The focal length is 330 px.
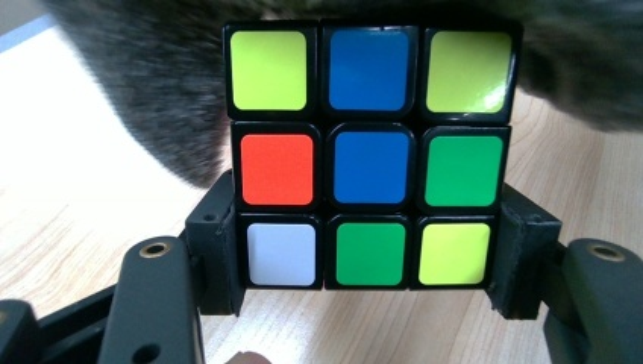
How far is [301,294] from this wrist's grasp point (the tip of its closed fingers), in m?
0.060

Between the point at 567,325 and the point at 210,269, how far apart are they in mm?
77

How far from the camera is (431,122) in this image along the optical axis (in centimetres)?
7.2

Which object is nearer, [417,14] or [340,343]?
[417,14]

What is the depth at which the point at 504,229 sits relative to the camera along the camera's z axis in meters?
0.077

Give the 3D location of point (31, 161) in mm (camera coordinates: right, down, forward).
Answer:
(-200, -14, 225)

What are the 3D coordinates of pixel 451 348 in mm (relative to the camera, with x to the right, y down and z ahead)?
(52, 66, 128)

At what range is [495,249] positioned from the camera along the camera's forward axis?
80 millimetres

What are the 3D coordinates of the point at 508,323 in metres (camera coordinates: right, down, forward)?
(0.076, 0.057, 0.131)

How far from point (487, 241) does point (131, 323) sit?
0.076 metres

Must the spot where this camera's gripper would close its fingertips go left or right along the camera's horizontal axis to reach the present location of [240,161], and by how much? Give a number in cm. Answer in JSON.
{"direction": "left", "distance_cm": 2.9}

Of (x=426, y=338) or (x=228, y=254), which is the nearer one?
(x=228, y=254)

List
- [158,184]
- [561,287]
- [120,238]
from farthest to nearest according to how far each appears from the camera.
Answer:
[158,184] → [120,238] → [561,287]

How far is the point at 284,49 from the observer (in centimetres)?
6.8

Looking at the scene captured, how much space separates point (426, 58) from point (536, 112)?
0.560 ft

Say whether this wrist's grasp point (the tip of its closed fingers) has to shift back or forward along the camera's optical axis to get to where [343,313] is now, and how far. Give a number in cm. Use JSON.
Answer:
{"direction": "forward", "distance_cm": 2.9}

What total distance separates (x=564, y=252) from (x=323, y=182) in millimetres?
56

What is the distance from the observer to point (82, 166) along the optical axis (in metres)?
0.216

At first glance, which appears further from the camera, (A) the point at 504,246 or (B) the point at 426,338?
(B) the point at 426,338

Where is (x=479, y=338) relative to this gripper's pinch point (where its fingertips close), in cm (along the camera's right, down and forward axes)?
(5.3, 5.6, 1.7)

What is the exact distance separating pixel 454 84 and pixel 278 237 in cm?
5.3

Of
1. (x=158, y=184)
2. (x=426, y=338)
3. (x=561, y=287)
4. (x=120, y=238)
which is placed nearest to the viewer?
(x=561, y=287)

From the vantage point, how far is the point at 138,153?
0.712 feet

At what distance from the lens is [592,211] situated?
0.512ft

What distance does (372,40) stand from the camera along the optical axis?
0.219 feet

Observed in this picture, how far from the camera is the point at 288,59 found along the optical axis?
0.069 metres

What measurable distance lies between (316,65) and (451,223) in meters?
0.048
